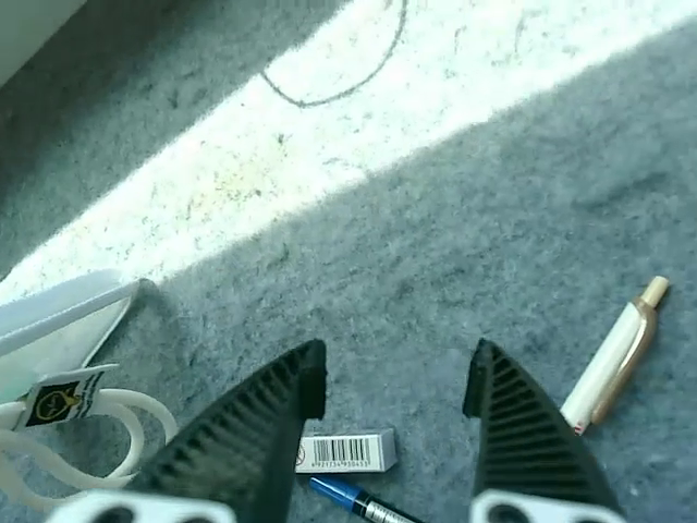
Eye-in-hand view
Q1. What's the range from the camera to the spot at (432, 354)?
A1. 21.8 cm

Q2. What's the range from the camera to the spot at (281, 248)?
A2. 26.3 cm

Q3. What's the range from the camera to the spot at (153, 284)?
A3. 30.3 cm

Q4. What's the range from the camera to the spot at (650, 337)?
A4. 17.8 cm

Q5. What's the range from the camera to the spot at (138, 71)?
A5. 33.8 cm

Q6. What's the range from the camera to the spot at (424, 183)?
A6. 23.2 cm

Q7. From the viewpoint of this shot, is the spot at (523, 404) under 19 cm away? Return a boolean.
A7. true

